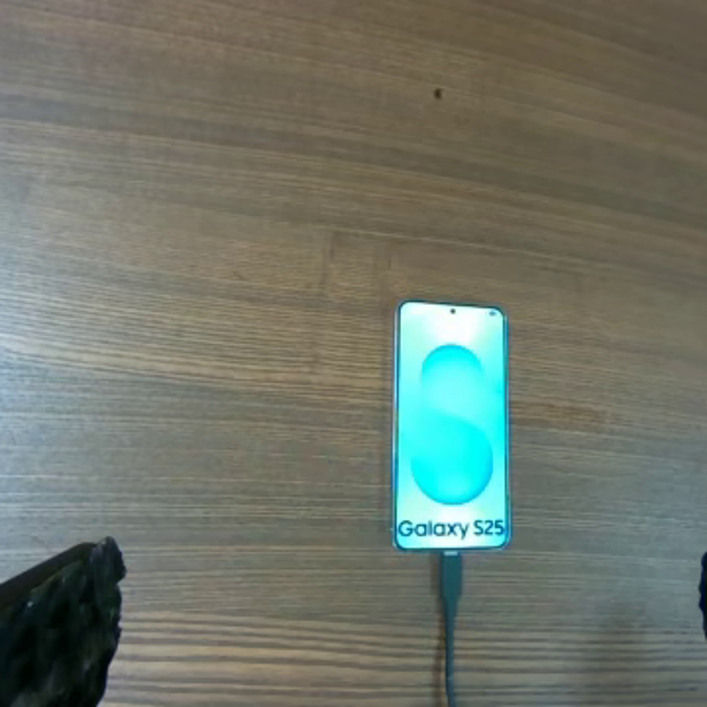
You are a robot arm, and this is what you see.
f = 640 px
[request] Is the phone near column 450, row 442 leftwards compared to the claw?
[reply] No
